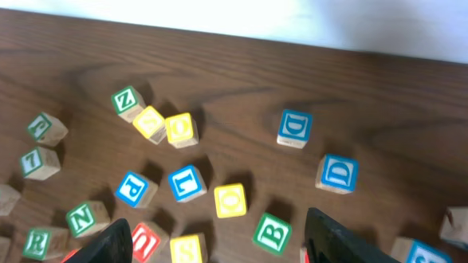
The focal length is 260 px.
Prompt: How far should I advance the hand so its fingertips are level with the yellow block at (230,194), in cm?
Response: 14.5 cm

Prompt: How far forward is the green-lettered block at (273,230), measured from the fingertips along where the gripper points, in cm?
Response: 11.7 cm

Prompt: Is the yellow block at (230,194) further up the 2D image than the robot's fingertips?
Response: yes

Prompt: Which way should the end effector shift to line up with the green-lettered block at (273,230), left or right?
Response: right

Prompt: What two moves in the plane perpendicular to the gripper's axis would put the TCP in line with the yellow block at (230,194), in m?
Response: right by 0.019 m and down by 0.085 m

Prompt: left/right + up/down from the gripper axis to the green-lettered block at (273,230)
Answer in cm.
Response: right by 6.0 cm and down by 10.8 cm

